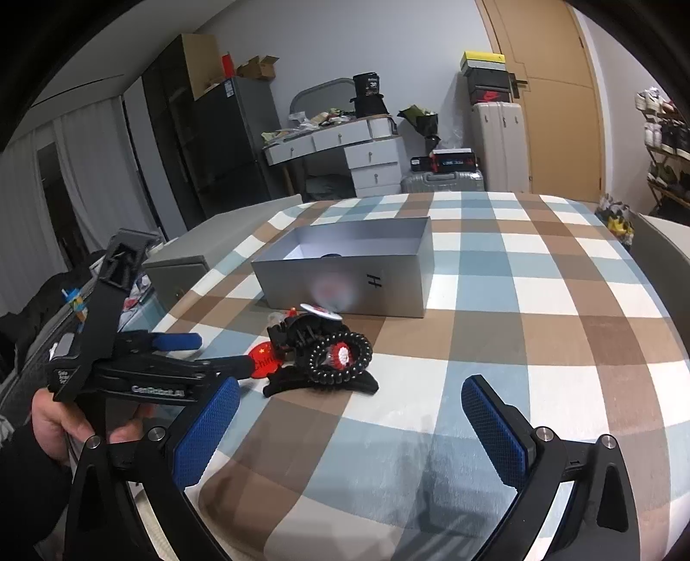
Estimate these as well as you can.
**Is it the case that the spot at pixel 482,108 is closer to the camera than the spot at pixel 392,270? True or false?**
false

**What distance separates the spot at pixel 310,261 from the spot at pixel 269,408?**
Close to 136 millimeters.

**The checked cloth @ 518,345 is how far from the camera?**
Looks like 182 millimeters.

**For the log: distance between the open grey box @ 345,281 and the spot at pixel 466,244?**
About 199 millimeters.

